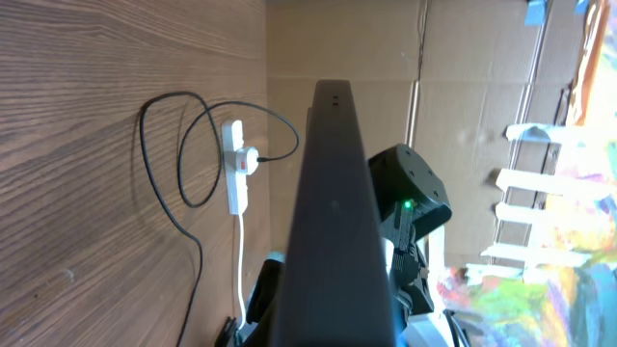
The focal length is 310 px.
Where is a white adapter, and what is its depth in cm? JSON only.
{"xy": [241, 155], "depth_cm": 63.6}
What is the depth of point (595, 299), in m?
1.026
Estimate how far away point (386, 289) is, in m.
0.061
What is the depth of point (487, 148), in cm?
92.2
